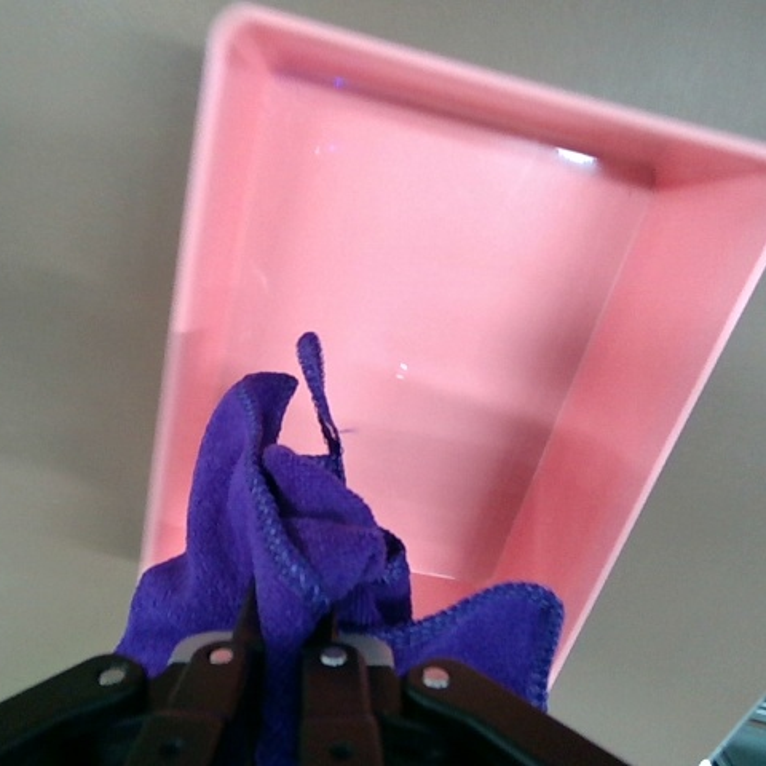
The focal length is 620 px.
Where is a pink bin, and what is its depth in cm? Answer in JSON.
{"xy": [519, 262], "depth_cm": 35.7}
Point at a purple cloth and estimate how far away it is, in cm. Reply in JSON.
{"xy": [278, 519], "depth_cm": 14.9}
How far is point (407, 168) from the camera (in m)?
0.336
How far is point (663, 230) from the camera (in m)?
0.330
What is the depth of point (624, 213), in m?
0.346
